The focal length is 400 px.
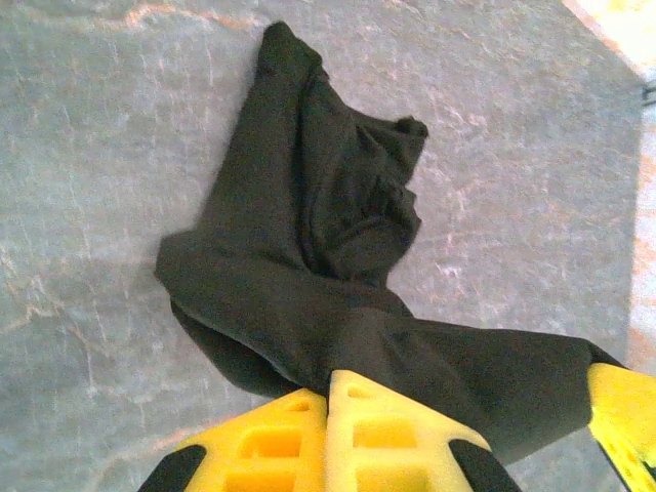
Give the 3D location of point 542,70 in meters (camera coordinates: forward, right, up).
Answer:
(0.465, 0.256, 0.206)

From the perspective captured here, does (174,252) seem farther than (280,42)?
No

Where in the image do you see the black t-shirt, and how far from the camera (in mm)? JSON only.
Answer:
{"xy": [308, 226], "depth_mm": 268}

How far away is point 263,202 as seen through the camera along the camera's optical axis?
0.827 ft

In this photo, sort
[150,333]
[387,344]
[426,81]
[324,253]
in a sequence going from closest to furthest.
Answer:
1. [387,344]
2. [150,333]
3. [324,253]
4. [426,81]

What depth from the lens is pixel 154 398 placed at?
238 mm

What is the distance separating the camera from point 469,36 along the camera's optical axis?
40.2 centimetres

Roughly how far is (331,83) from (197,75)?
0.342ft

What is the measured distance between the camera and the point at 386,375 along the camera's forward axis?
14.5 cm

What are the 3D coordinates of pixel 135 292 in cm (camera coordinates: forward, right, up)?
(23.6, -11.0, -2.7)

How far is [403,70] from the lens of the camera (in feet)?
1.159

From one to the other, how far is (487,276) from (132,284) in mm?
318

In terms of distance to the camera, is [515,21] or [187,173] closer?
[187,173]

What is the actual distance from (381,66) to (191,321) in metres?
0.257

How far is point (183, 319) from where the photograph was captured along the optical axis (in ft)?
0.785

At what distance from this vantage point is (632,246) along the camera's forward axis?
0.560m

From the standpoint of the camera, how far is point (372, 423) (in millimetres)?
71

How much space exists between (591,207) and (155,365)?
53.0cm
